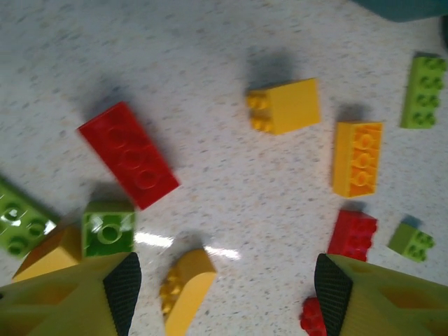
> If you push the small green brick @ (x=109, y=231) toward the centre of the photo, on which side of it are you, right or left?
left
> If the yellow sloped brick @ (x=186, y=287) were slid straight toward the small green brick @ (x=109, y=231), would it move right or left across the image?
left
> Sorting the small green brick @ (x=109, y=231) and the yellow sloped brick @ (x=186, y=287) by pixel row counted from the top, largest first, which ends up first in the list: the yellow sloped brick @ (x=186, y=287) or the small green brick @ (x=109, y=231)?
the yellow sloped brick
